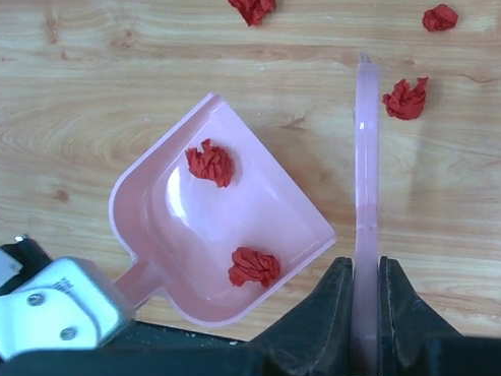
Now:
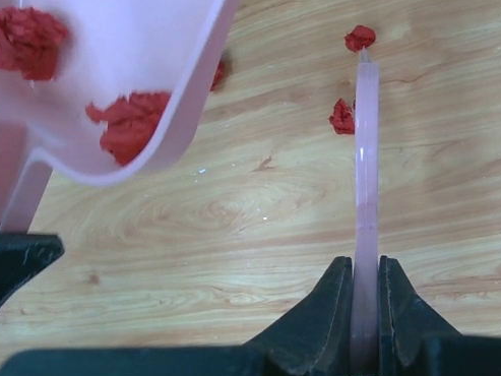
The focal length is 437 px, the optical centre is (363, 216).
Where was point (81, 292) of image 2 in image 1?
[43, 205]
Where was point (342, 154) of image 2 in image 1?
[387, 138]
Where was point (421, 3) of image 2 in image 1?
out of view
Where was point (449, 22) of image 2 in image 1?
out of view
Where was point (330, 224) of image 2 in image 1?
[354, 207]
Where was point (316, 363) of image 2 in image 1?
on the gripper
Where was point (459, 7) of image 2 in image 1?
out of view
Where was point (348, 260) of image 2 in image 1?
on the gripper
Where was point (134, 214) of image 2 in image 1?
[127, 137]
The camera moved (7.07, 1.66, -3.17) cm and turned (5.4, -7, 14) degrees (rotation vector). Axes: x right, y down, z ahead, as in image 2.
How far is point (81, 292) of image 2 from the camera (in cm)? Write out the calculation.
In image 1: (43, 205)
Lens distortion: small
With the camera's turn undone = (43, 205) rotated by (-5.4, 7, -14) degrees = (127, 312)
Shift in x = 127 - 81 = 46 px
Pixels from centre = 127 - 363 = -236 px
Depth = (focal length * move right - pixels from centre * move ahead) / shift = (437 * 7.07 - (-236) * (-3.17)) / 46 = (3089.59 - 748.12) / 46 = 2341.47 / 46 = 50.9 cm
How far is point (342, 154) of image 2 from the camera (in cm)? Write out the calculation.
In image 1: (387, 138)
Lens distortion: small
With the camera's turn undone = (387, 138) rotated by (-5.4, 7, -14) degrees = (425, 169)
Shift in x = 425 - 342 = 83 px
Pixels from centre = 425 - 363 = 62 px
Depth = (focal length * move right - pixels from centre * move ahead) / shift = (437 * 7.07 - 62 * (-3.17)) / 83 = (3089.59 - (-196.54)) / 83 = 3286.13 / 83 = 39.6 cm
